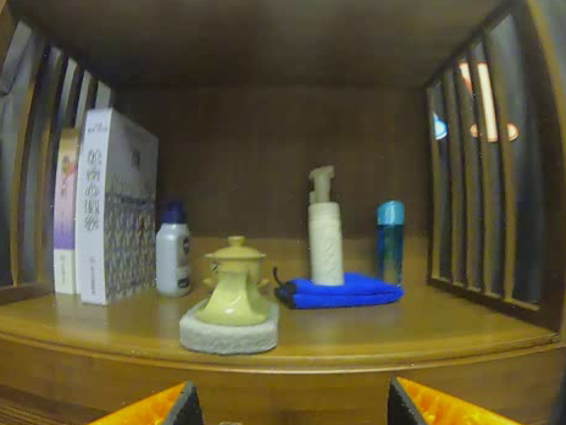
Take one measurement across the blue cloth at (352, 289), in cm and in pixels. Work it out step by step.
Actual span ≈ 13.5 cm
Edges: (285, 294), (398, 286)
Span in pixels = sqrt((398 - 285)^2 + (294 - 286)^2) = 113 px
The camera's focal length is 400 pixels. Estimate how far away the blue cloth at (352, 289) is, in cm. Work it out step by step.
Distance from the camera = focal length * actual span / span in pixels = 400 * 13.5 / 113 = 47.8 cm
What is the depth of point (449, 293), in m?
0.500
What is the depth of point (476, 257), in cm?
45.2
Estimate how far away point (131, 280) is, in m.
0.477
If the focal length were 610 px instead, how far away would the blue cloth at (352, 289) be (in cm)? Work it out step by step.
Distance from the camera = focal length * actual span / span in pixels = 610 * 13.5 / 113 = 72.9 cm
